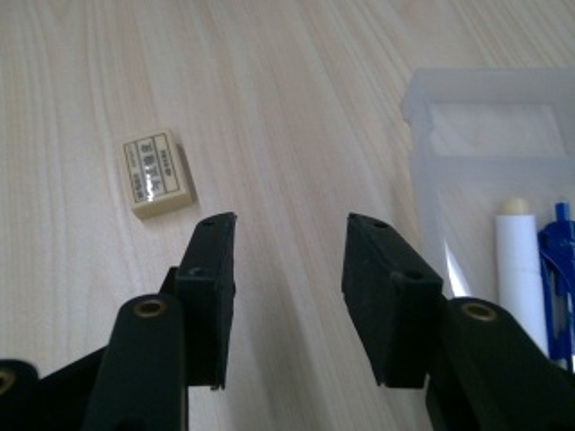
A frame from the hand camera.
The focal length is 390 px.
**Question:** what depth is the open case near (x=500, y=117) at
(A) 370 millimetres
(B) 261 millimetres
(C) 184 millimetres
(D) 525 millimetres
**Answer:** C

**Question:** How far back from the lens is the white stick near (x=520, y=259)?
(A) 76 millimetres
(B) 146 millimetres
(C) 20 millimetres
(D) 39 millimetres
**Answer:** B

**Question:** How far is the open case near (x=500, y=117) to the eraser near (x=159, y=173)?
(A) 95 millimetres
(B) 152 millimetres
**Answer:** B

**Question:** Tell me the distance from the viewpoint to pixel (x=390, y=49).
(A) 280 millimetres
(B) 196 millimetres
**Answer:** B

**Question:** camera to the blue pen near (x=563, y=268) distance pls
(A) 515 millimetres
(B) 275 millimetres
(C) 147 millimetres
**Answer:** C

